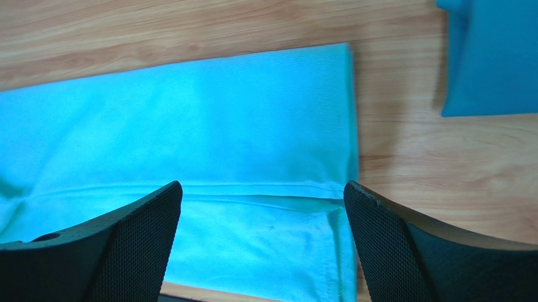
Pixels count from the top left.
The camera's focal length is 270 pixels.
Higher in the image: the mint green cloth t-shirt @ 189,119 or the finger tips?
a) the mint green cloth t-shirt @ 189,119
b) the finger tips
a)
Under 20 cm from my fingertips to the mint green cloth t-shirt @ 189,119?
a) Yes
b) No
a)
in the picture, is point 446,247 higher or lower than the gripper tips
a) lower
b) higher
a)
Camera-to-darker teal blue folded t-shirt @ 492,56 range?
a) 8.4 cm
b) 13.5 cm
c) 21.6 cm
b)
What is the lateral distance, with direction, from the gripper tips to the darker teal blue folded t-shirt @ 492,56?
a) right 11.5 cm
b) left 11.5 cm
a)
